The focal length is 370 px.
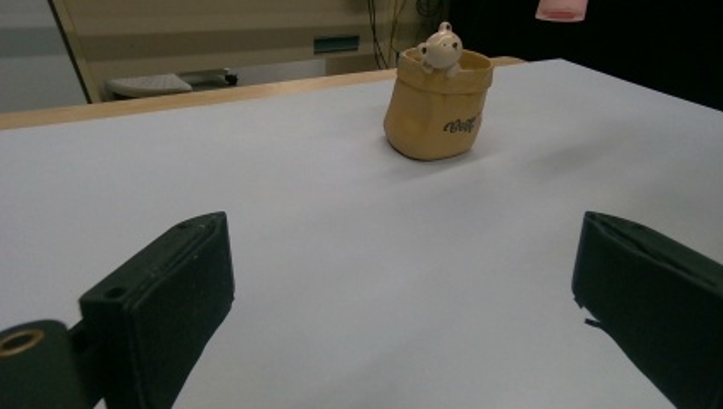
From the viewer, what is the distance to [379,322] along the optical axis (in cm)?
18.5

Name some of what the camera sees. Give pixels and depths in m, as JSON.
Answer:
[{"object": "pouch", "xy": [437, 106], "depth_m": 0.289}]

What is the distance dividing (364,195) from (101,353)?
22.1 centimetres

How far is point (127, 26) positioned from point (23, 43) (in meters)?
0.267

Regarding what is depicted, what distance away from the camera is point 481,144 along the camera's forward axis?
0.355 meters

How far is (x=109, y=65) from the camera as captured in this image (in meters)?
1.186

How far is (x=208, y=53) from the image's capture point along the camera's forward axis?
134.1 centimetres

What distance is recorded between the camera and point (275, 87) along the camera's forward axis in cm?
48.9

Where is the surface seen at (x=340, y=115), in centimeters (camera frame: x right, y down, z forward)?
(-2.2, -9.3, 38.3)

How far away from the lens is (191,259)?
2.84 inches

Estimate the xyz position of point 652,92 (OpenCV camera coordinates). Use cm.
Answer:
(41.8, -16.1, 52.8)

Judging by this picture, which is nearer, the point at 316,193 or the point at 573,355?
the point at 573,355

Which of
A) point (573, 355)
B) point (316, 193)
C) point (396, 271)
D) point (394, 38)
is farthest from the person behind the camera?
point (394, 38)

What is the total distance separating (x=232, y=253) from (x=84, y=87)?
1.310 meters

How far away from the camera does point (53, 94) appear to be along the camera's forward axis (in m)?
1.107

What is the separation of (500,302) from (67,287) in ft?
0.741

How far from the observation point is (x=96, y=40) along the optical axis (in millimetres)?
1130

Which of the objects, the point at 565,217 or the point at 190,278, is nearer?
the point at 190,278
